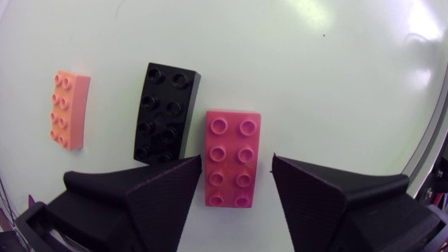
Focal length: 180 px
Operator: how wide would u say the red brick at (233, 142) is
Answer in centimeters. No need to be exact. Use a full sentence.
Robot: A gripper closing on the red brick at (233, 142) needs an opening of about 4 cm.
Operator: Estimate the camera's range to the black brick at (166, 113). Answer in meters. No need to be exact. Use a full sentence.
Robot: The camera is separated from the black brick at (166, 113) by 0.10 m.
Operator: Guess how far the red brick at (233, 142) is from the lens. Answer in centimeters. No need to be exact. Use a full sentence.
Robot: In this image, the depth of the red brick at (233, 142) is roughly 11 cm.
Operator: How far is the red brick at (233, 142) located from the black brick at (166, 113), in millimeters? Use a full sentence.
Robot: The estimated distance from the black brick at (166, 113) to the red brick at (233, 142) is 46 mm.
